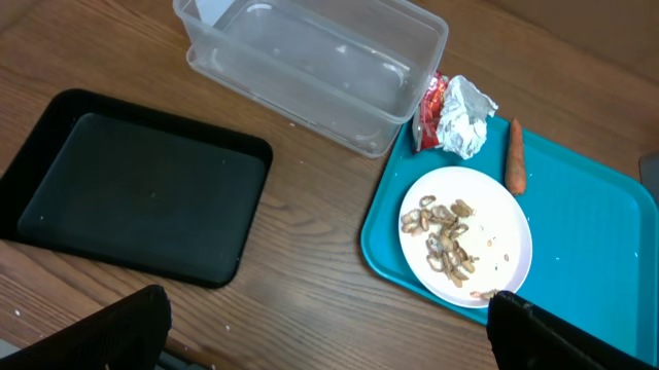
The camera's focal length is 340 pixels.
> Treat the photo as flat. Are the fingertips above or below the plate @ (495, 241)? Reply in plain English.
The fingertips appear below the plate @ (495, 241) in the photo.
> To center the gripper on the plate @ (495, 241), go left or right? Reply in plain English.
The side of the gripper that the plate @ (495, 241) is on is the right.
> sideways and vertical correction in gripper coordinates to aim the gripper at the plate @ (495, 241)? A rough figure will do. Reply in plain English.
In the tool frame, pointing the fingers straight at the plate @ (495, 241) calls for a shift of 0.22 m right and 0.19 m down.
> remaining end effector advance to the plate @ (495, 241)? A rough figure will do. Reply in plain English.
Counting only the direction the gripper points, the plate @ (495, 241) is ahead of the jaw tips by 0.30 m.
